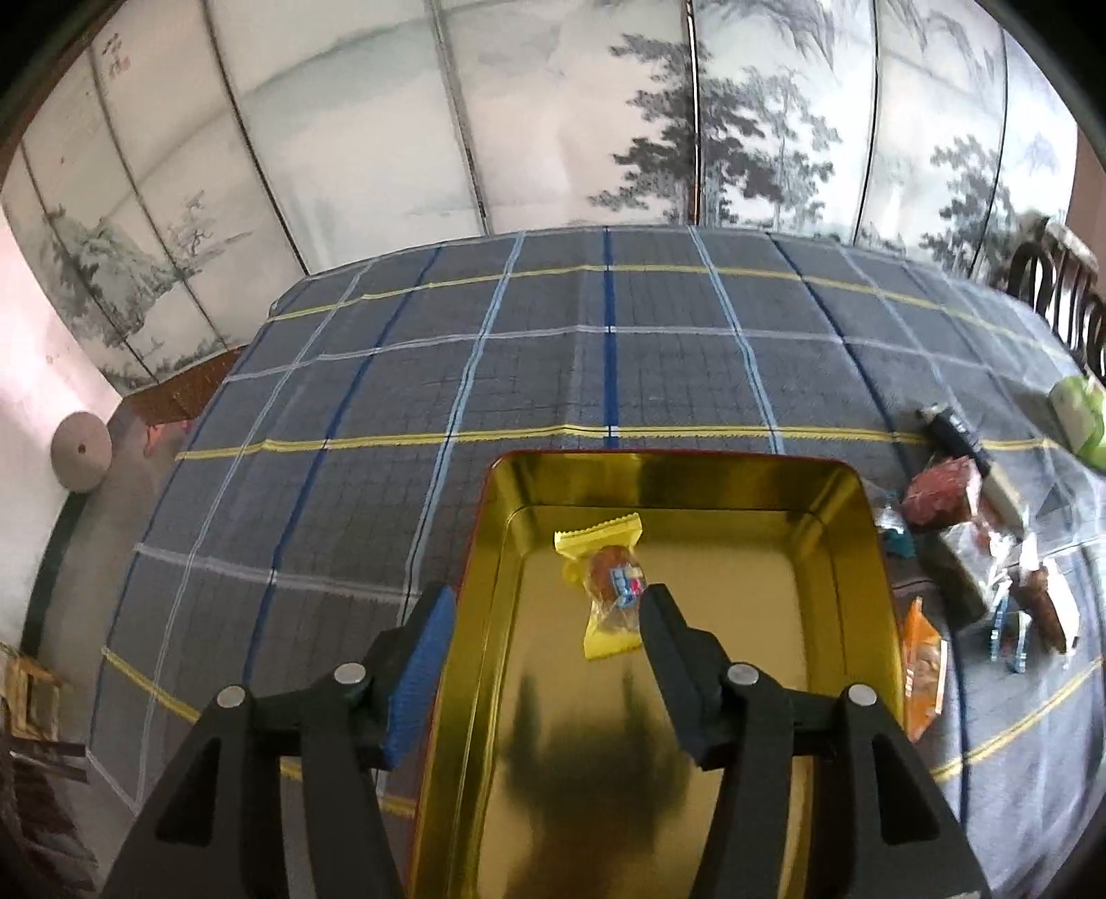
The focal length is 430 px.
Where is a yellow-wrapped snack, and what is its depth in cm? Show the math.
Position in the image: (601, 557)
Endpoints: (595, 525), (626, 651)
Size in pixels = √((626 - 595)² + (651 - 525)²) = 130 px
Real size ≈ 6.0 cm
Distance from the camera = focal length × real size / size in pixels = 430 × 6.0 / 130 = 19.8 cm
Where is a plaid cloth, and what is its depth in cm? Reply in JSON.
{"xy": [324, 488], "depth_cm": 26.0}
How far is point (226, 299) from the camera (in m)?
0.938
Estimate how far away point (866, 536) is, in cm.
14.6
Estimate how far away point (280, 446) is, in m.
0.293
